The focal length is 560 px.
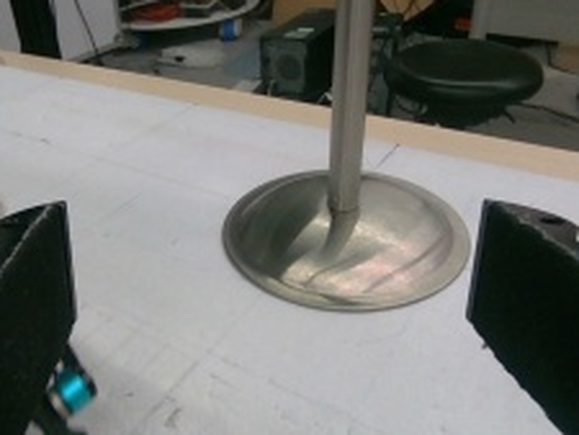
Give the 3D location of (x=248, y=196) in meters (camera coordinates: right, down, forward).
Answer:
(-0.029, -0.014, 0.385)

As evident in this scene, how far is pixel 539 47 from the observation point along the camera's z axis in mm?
2295

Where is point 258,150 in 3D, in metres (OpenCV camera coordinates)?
(-0.026, -0.054, 0.450)

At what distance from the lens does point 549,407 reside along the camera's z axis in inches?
3.51

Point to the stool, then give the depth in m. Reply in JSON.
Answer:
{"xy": [459, 70], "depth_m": 1.176}

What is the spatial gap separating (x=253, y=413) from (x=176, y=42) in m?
2.900

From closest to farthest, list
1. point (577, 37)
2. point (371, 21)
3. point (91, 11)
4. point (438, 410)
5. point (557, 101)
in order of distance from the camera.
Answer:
point (438, 410) < point (371, 21) < point (577, 37) < point (557, 101) < point (91, 11)

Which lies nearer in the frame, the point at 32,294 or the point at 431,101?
the point at 32,294

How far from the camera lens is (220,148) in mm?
454

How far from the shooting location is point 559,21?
1.820 metres

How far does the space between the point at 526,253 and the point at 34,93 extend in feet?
1.940

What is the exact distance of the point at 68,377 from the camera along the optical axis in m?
0.202

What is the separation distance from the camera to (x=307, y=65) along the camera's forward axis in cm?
170.4

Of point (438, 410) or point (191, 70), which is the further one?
point (191, 70)

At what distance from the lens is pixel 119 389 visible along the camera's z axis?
249 mm

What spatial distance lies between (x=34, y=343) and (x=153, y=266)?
0.249 metres

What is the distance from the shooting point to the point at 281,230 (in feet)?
1.127

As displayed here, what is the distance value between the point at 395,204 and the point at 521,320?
26.6 centimetres
